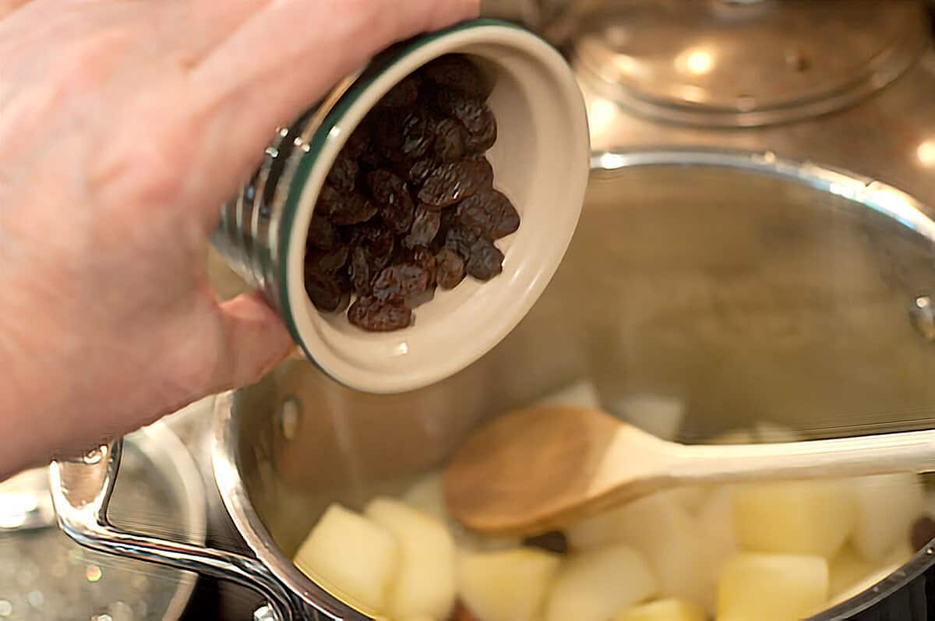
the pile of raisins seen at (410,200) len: 0.06 meters
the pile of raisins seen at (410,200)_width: 0.04 meters
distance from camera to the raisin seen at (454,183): 0.33 meters
